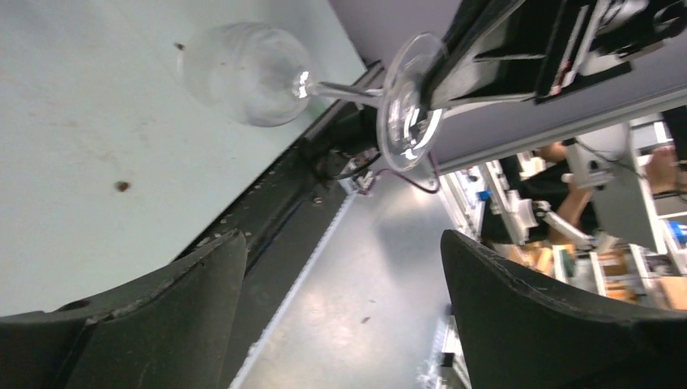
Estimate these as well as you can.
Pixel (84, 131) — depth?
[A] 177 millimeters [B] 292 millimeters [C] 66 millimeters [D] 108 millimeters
B
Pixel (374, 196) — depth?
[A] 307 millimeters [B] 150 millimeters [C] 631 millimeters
C
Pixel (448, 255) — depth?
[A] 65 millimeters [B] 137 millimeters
B
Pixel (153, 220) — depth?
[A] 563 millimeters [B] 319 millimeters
B
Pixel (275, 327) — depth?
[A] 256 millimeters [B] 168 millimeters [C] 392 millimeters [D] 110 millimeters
C
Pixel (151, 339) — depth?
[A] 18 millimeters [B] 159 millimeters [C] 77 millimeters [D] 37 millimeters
C
